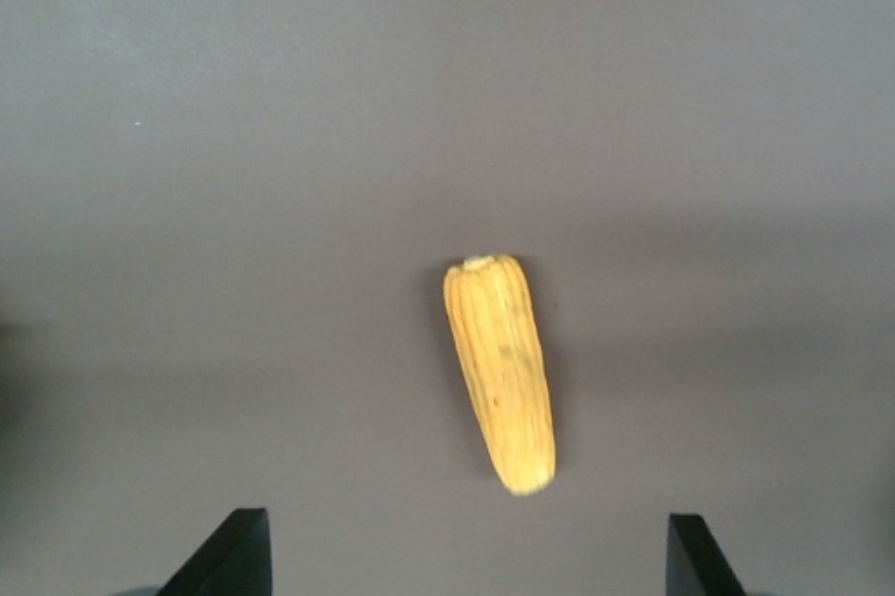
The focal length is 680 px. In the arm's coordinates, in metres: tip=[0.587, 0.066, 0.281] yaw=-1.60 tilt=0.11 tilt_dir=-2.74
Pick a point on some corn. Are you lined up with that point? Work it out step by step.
Corn: at (486, 290)
Going straight down, the gripper lands at: (477, 299)
Gap right in the picture ~ 0.005 m
Gap up in the picture ~ 0.005 m
Picture right, in the arm's axes = (cos(yaw), sin(yaw)) = (cos(-1.60), sin(-1.60)) = (-0.029, -1.000)
Picture up, in the arm's axes = (-sin(yaw), cos(yaw)) = (1.000, -0.029)
Move = gap right * picture right + gap up * picture up = 0.005 * (-0.029, -1.000) + 0.005 * (1.000, -0.029) = (0.005, -0.005) m
Goal = tip + move = (0.587, 0.066) + (0.005, -0.005) = (0.592, 0.061) m
Length of the move = sqrt(0.005**2 + (-0.005)**2) = 0.007 m
Lined up (within 0.02 m)? 0.007 < 0.02, so yes
